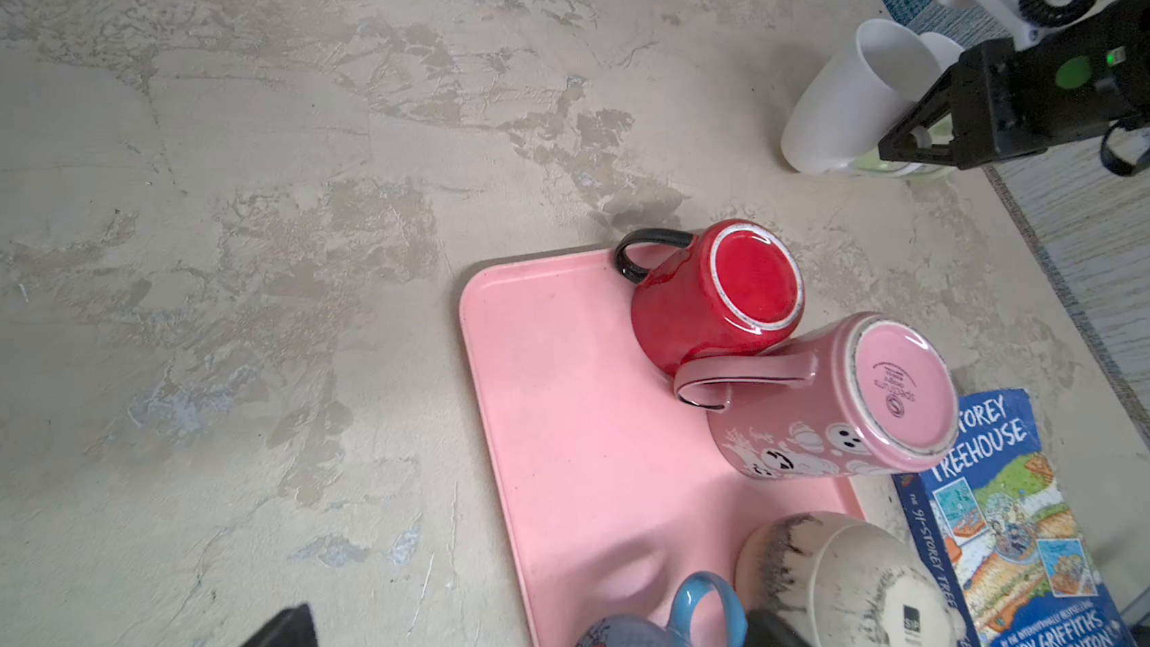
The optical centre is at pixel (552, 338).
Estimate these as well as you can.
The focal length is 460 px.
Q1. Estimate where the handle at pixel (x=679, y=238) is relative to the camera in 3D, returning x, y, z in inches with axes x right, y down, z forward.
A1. [4.0, -2.2, 12.1]

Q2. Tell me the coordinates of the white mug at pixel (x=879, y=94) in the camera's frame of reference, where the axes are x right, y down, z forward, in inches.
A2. [11.0, -6.8, 14.2]

